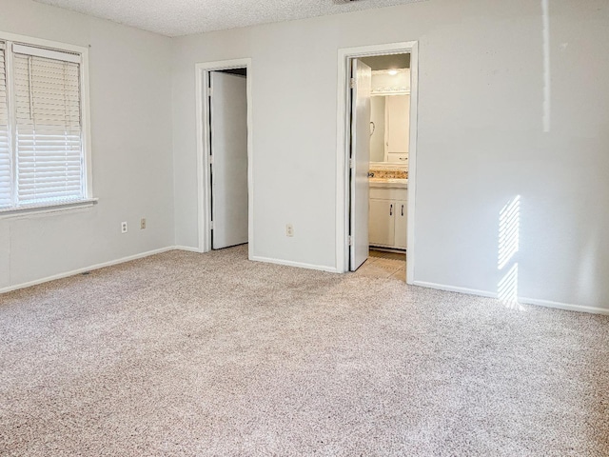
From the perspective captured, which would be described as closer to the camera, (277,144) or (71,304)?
(71,304)

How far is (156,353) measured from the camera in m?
2.97

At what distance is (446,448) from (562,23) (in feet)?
10.2

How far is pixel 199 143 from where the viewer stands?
221 inches

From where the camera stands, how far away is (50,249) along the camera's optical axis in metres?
4.50

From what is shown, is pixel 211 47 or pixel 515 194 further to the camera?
pixel 211 47

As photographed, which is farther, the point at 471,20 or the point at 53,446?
the point at 471,20

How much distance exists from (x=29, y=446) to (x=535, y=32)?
3996mm

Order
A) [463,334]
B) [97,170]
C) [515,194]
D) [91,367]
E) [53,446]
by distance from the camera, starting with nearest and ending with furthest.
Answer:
[53,446] → [91,367] → [463,334] → [515,194] → [97,170]

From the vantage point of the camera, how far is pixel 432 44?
4145 mm

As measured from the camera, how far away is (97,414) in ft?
7.50

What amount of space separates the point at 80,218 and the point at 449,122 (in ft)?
11.2

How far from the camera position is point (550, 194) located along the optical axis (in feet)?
12.5

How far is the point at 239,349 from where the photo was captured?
9.95ft

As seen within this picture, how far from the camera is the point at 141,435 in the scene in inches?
83.7

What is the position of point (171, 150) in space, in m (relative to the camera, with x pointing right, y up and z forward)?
(-1.49, 0.87, 5.75)

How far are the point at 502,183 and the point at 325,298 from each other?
1.65 metres

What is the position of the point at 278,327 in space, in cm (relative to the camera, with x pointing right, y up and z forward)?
(-17, -66, 340)

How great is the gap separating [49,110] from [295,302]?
2.68 meters

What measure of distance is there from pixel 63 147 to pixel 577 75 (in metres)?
4.21

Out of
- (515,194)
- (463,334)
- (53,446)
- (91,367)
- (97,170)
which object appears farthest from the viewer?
(97,170)

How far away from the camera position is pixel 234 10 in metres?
4.48

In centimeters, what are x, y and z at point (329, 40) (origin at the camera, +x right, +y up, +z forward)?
(23, 171, 465)
